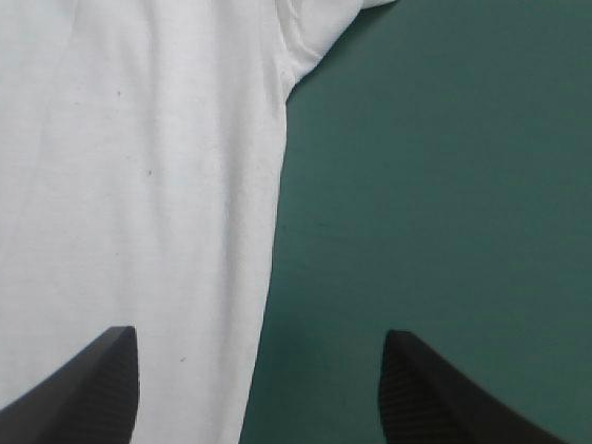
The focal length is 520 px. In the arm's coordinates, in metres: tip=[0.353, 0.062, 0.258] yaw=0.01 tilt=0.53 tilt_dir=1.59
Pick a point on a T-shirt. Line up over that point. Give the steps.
T-shirt: at (101, 139)
Going straight down, the gripper lands at: (255, 336)
Offset right in the picture ≈ -0.093 m
Offset up in the picture ≈ 0.113 m
Picture right, in the arm's axes = (cos(yaw), sin(yaw)) = (cos(0.01), sin(0.01)) = (1.000, 0.010)
Picture up, in the arm's axes = (-sin(yaw), cos(yaw)) = (-0.010, 1.000)
Move = offset right * picture right + offset up * picture up = -0.093 * (1.000, 0.010) + 0.113 * (-0.010, 1.000) = (-0.094, 0.112) m
Target = tip + move = (0.353, 0.062) + (-0.094, 0.112) = (0.259, 0.174) m
Length of the move = sqrt((-0.094)^2 + 0.112^2) = 0.146 m
Already lined up (within 0.02 m)? 0.146 >= 0.02, so no
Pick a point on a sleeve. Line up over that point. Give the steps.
Sleeve: at (312, 23)
Going straight down, the gripper lands at: (255, 336)
Offset right in the picture ≈ 0.031 m
Offset up in the picture ≈ 0.189 m
Picture right, in the arm's axes = (cos(yaw), sin(yaw)) = (cos(0.01), sin(0.01)) = (1.000, 0.010)
Picture up, in the arm's axes = (-sin(yaw), cos(yaw)) = (-0.010, 1.000)
Move = offset right * picture right + offset up * picture up = 0.031 * (1.000, 0.010) + 0.189 * (-0.010, 1.000) = (0.029, 0.189) m
Target = tip + move = (0.353, 0.062) + (0.029, 0.189) = (0.382, 0.251) m
Length of the move = sqrt(0.029^2 + 0.189^2) = 0.191 m
Already lined up (within 0.02 m)? 0.191 >= 0.02, so no
